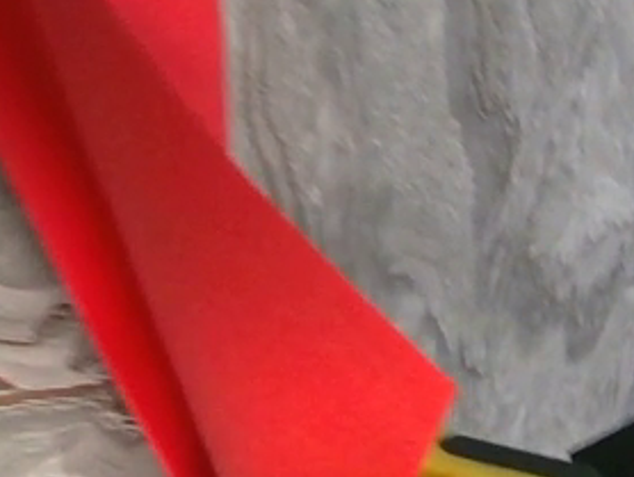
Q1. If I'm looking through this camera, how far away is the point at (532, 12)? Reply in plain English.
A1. The distance from the camera to the point at (532, 12) comes out to 34 cm.

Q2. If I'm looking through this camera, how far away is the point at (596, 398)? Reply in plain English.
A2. The distance from the camera to the point at (596, 398) comes out to 59 cm.

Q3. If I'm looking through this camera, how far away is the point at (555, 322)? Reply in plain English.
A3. The distance from the camera to the point at (555, 322) comes out to 46 cm.

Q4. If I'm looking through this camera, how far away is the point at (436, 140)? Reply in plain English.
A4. The distance from the camera to the point at (436, 140) comes out to 29 cm.

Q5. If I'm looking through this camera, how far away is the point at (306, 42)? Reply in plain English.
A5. The distance from the camera to the point at (306, 42) comes out to 21 cm.

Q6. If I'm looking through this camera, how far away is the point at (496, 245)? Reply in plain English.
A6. The distance from the camera to the point at (496, 245) comes out to 36 cm.

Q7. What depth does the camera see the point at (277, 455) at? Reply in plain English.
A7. Looking through the camera, the point at (277, 455) is about 15 cm away.

